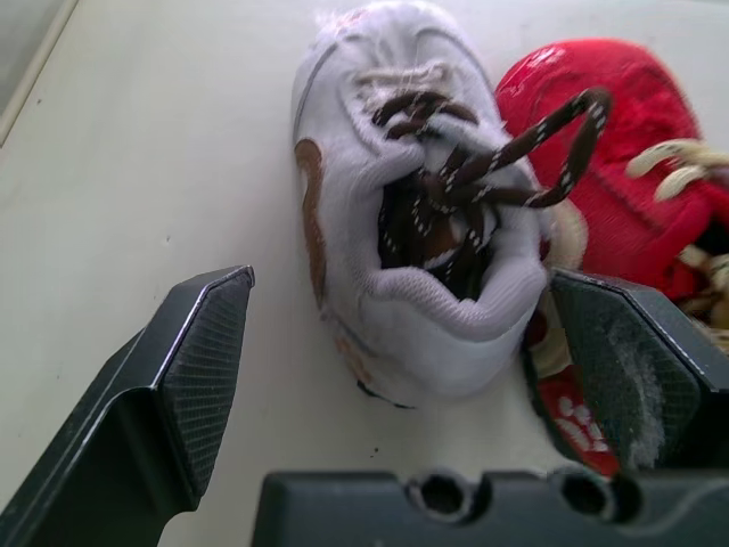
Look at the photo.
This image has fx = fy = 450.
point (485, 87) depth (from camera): 13.3cm
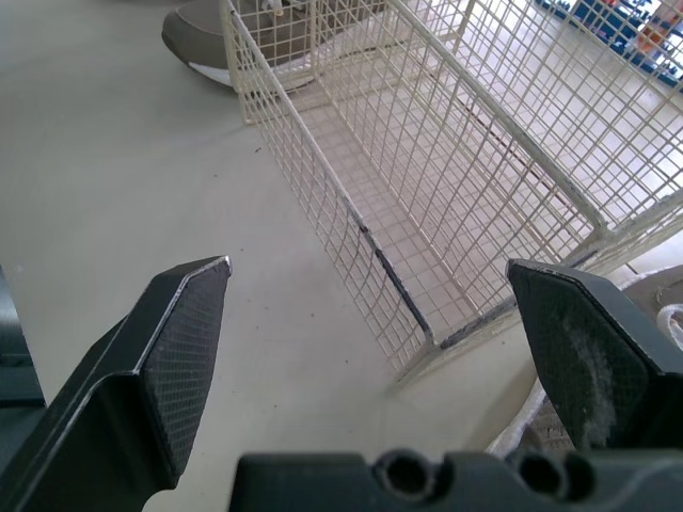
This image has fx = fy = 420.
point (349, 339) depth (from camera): 26.6cm
